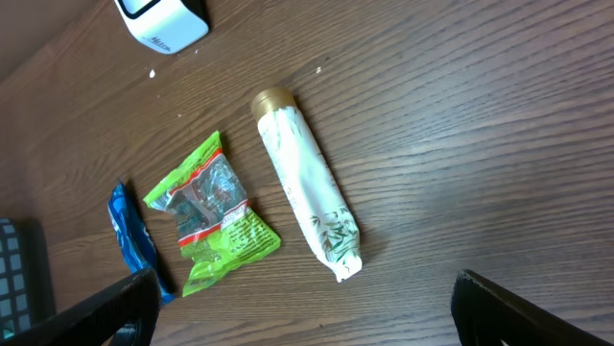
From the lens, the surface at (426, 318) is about 30.0 centimetres away.
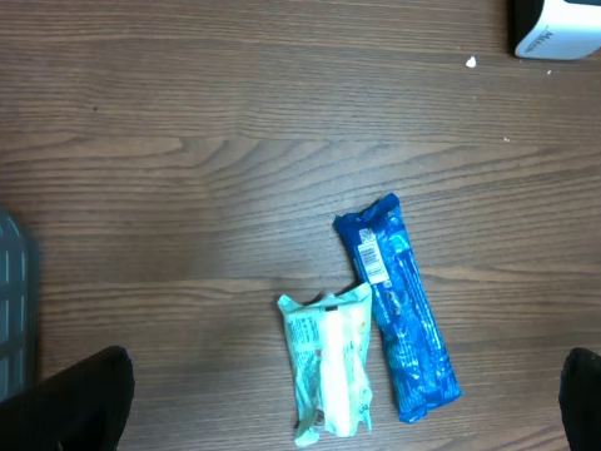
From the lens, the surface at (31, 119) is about 35.3 centimetres away.
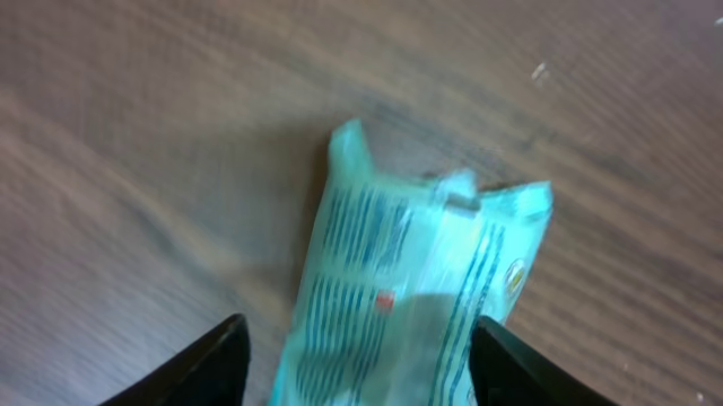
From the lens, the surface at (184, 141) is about 13.1 centimetres away.
